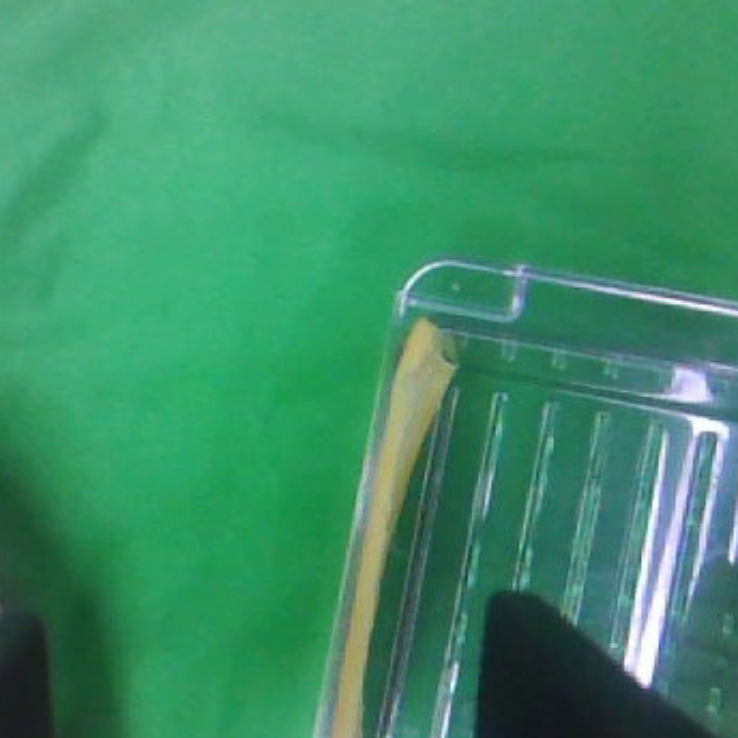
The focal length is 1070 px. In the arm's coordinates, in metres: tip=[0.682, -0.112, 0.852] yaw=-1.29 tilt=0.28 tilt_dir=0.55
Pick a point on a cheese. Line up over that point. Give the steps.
Cheese: pixel (372, 571)
Spot straight below the gripper: (273, 496)
Gap right in the picture ≈ 0.021 m
Gap up in the picture ≈ -0.013 m
Picture right, in the arm's axes = (cos(yaw), sin(yaw)) = (cos(-1.29), sin(-1.29)) = (0.277, -0.961)
Picture up, in the arm's axes = (-sin(yaw), cos(yaw)) = (0.961, 0.277)
Move = gap right × picture right + gap up × picture up = 0.021 × (0.277, -0.961) + (-0.013) × (0.961, 0.277) = (-0.007, -0.024) m
Goal = tip + move = (0.682, -0.112) + (-0.007, -0.024) = (0.675, -0.136) m
Length of the move = √((-0.007)² + (-0.024)²) = 0.025 m
Already lined up (within 0.02 m)? 0.025 ≥ 0.02, so no
